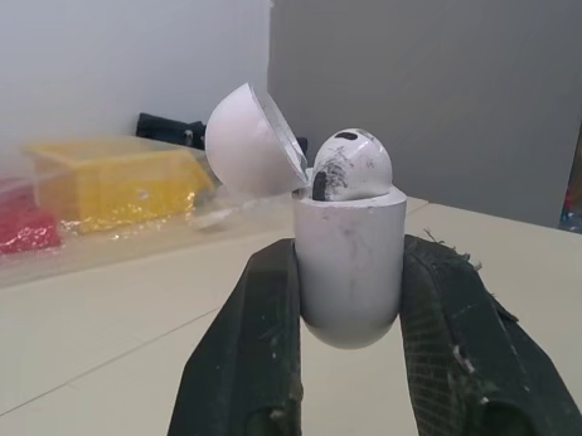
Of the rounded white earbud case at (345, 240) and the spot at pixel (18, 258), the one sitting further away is the spot at pixel (18, 258).
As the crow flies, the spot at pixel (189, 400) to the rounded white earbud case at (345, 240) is 3.5 cm.
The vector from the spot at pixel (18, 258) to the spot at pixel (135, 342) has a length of 17.6 cm.
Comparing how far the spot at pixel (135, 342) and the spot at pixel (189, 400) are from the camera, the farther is the spot at pixel (135, 342).
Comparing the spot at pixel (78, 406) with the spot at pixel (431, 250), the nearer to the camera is the spot at pixel (431, 250).
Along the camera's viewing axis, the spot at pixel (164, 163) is 56.6 cm out.
